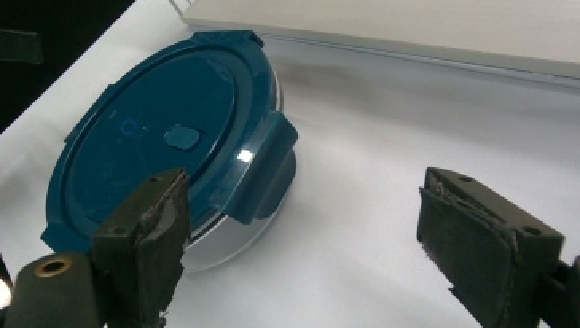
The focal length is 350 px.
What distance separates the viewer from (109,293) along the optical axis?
0.066 m

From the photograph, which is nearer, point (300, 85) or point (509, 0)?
point (509, 0)

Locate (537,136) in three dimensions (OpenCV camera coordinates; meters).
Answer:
(0.121, -0.014, 0.175)

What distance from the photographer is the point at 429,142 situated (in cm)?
19.5

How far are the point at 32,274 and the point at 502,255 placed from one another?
9.0cm

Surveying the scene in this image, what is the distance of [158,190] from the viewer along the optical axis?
0.084m

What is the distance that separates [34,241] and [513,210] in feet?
1.131

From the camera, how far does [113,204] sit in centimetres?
17.0

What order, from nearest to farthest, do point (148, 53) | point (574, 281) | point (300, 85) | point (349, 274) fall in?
point (574, 281) → point (349, 274) → point (300, 85) → point (148, 53)

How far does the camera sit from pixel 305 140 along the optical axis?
0.755ft

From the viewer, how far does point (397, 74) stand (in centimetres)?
23.0

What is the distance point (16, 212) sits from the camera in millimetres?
319

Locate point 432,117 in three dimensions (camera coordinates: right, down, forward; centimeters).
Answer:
(8.2, -2.7, 20.3)

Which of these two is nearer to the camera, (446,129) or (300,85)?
(446,129)

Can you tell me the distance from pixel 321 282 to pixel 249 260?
1.80 inches

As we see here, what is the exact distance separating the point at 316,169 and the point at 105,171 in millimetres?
121

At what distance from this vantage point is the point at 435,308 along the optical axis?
5.96 inches

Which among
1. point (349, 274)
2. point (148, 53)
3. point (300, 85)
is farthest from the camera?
point (148, 53)

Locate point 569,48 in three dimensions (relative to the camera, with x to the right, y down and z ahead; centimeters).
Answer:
(13.6, -5.6, 17.5)

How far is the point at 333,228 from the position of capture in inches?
7.45

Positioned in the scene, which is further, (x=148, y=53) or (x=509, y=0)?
(x=148, y=53)

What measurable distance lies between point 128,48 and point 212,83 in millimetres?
300

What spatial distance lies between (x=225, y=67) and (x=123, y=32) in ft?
1.137
